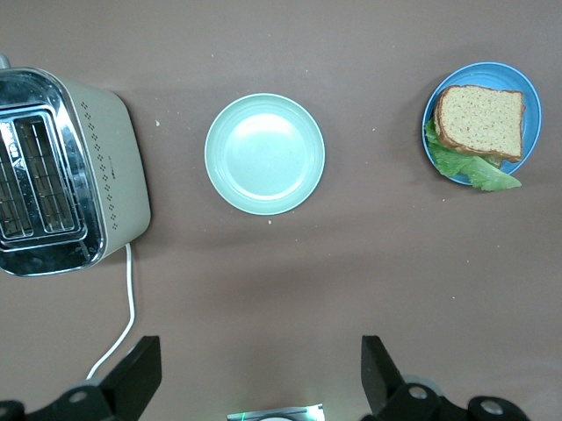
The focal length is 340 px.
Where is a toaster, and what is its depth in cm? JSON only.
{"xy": [75, 196], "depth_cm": 41.1}
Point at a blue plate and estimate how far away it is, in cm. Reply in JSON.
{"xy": [264, 145], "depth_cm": 57.6}
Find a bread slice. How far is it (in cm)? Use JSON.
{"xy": [479, 118], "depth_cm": 53.0}
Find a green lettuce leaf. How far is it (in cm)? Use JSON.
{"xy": [486, 177], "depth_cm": 54.1}
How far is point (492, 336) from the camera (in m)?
0.663
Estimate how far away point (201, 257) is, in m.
0.620
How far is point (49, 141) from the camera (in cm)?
41.6
